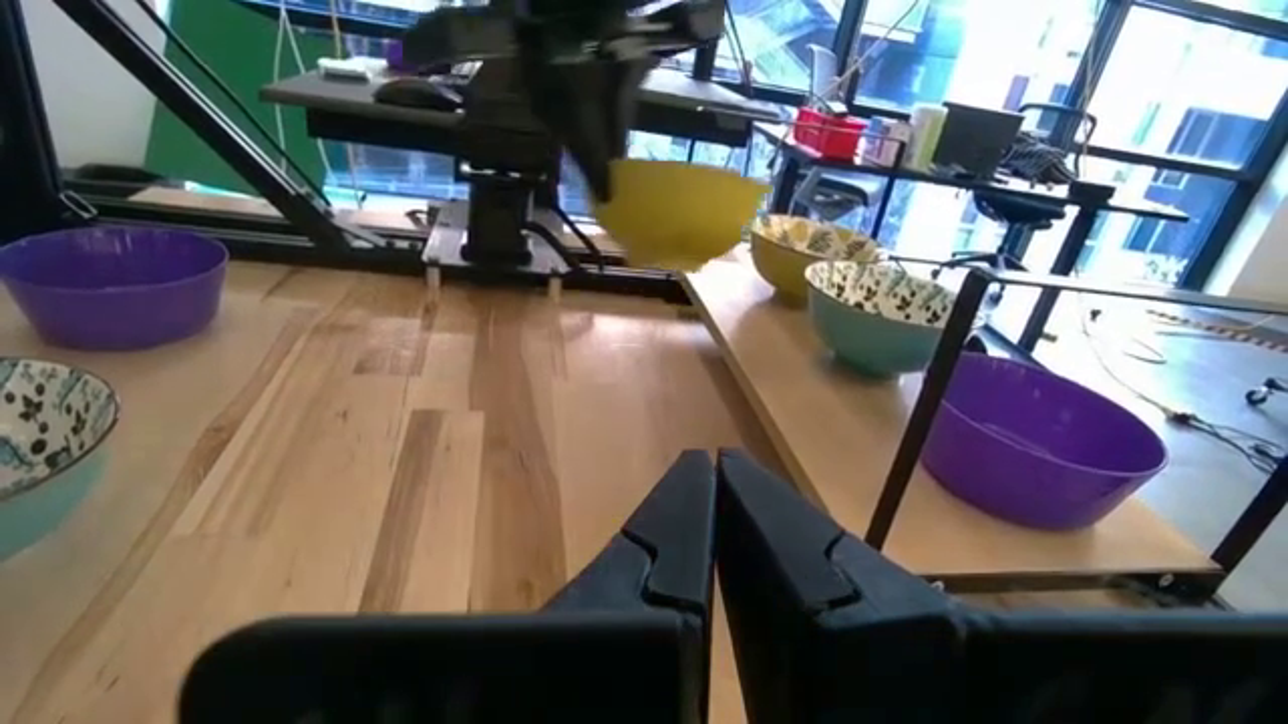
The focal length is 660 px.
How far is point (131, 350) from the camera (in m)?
0.407
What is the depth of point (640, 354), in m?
0.520
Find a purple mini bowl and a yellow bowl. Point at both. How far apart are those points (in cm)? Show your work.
Purple mini bowl: at (1031, 425), depth ≈ 39.5 cm
Yellow bowl: at (681, 208), depth ≈ 36.7 cm
Difference in the image plane ≈ 24.5 cm
Depth difference = 39.5 - 36.7 = 2.8 cm
Total distance = √(difference in the image plane² + depth difference²) = √(24.5² + 2.8²) = 24.7 cm
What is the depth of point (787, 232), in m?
0.576
